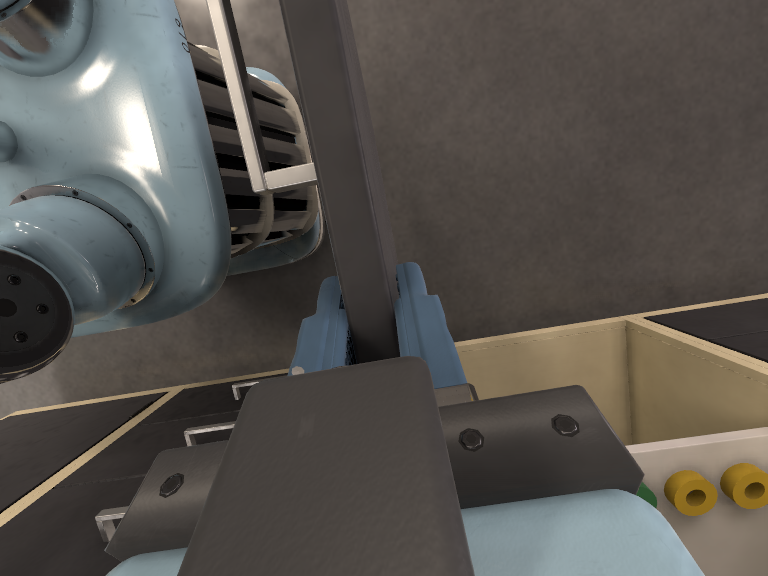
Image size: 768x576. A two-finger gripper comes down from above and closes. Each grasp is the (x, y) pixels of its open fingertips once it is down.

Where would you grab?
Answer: [[666, 508], [710, 473]]

